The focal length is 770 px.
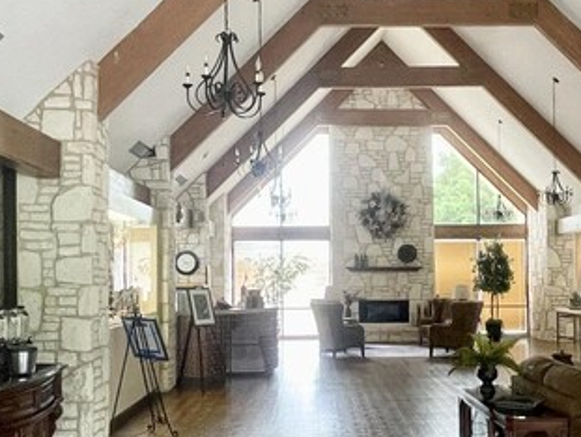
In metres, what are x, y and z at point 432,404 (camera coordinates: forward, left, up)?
(8.77, -1.66, -2.17)

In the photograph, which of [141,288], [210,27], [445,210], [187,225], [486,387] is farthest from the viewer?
[445,210]

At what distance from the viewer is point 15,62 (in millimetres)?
5855

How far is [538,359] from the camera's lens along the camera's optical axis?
552 centimetres

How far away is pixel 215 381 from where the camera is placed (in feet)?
35.7

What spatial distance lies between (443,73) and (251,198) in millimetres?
5490

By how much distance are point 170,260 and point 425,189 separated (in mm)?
7552

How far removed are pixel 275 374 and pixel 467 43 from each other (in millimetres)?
6138

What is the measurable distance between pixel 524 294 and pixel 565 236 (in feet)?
6.82

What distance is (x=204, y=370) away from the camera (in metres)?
10.8

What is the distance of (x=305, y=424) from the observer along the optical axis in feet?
25.3

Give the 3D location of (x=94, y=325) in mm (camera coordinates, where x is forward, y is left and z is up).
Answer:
(6775, 1704, -945)

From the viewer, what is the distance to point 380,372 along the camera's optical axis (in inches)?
457

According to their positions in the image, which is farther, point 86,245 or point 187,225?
point 187,225

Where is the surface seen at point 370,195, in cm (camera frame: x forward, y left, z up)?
(1635, -173, 49)

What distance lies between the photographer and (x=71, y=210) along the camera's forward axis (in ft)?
22.2

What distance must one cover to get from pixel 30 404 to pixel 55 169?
2144mm

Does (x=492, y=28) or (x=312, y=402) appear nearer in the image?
(x=312, y=402)

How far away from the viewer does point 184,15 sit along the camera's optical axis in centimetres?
687

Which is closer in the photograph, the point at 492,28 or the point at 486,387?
the point at 486,387

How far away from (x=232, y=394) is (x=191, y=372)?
1216 millimetres

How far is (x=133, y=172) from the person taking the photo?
10.2 m

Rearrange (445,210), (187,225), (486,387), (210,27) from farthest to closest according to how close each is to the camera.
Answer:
(445,210) > (187,225) > (210,27) > (486,387)
